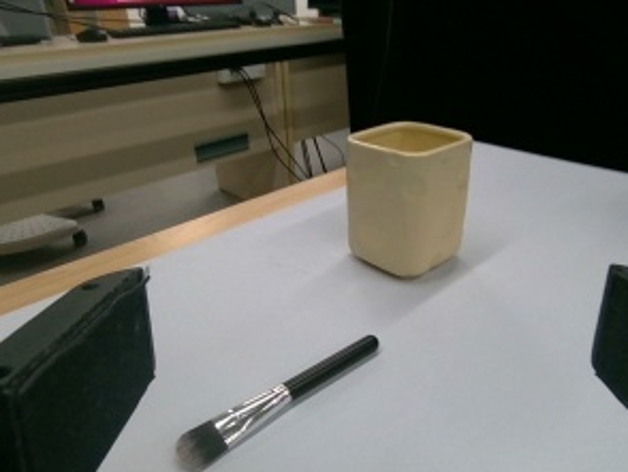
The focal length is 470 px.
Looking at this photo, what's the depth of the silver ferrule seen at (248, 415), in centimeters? Maybe 26.3 centimeters.
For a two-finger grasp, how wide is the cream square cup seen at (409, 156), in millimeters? The cream square cup seen at (409, 156): about 96 millimeters.
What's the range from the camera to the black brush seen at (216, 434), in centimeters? It's roughly 24.9 centimeters from the lens.
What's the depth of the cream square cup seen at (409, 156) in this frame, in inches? Depth: 13.1 inches.
